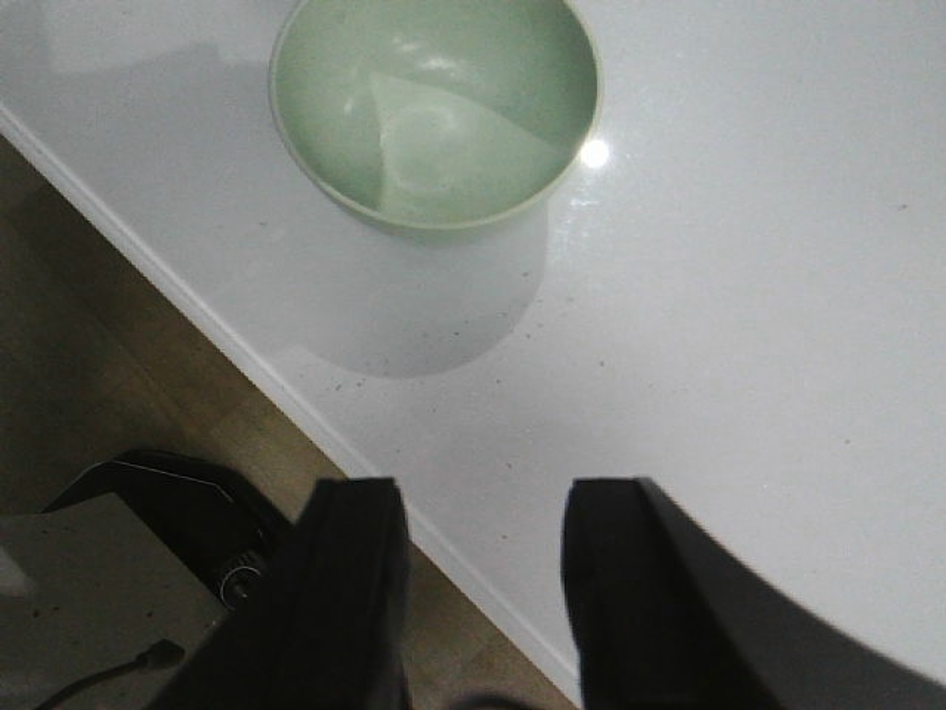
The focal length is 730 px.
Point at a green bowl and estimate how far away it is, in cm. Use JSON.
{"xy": [435, 114], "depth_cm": 34.5}
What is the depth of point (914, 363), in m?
0.33
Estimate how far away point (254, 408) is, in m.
1.14
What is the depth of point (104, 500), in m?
0.86
